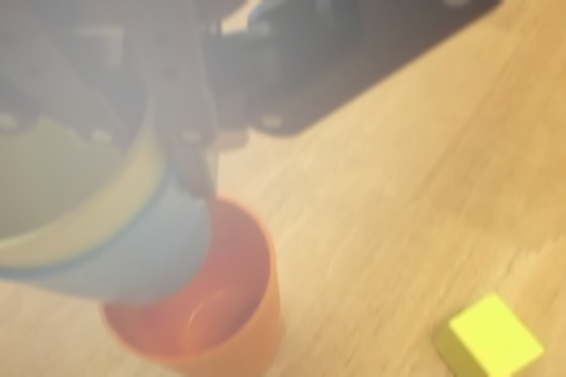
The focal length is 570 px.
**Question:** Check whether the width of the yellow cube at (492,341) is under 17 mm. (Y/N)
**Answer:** N

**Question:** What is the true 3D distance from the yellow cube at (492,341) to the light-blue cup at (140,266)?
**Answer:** 168 mm

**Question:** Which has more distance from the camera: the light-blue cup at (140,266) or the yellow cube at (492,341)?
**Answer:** the yellow cube

